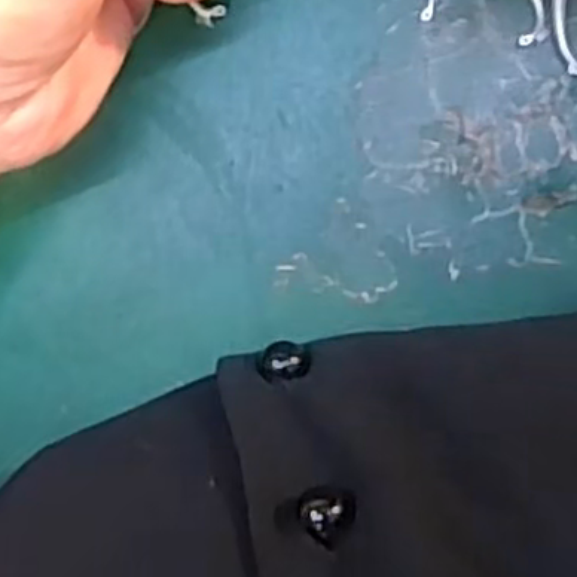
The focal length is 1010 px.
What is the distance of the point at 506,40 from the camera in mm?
260

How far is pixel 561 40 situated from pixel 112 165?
120 mm

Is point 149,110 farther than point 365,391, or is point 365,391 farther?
point 149,110

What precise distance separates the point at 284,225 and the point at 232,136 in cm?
2.7

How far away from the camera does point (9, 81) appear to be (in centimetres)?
19.7

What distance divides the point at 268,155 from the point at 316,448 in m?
0.088

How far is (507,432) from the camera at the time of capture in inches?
8.13

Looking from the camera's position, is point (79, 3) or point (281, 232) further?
point (281, 232)

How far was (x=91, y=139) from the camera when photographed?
0.266 m

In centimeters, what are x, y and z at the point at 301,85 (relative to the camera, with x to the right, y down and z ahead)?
(0.3, -5.2, 26.3)

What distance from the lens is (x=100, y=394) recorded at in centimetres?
26.7

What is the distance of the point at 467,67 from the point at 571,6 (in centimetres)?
3.1

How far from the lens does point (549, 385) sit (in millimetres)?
216

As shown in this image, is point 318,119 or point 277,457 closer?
point 277,457

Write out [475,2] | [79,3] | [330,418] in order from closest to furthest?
[79,3], [330,418], [475,2]

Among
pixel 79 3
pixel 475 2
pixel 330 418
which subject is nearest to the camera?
pixel 79 3

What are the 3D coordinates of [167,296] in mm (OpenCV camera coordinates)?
(-31, 2, 266)

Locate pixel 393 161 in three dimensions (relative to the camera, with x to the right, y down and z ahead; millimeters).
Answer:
(27, -33, 262)

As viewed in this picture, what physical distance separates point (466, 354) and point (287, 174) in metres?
0.069

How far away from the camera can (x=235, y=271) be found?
0.265 meters

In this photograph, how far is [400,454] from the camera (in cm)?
20.6

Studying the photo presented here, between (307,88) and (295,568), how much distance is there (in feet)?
0.419

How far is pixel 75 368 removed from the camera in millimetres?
268
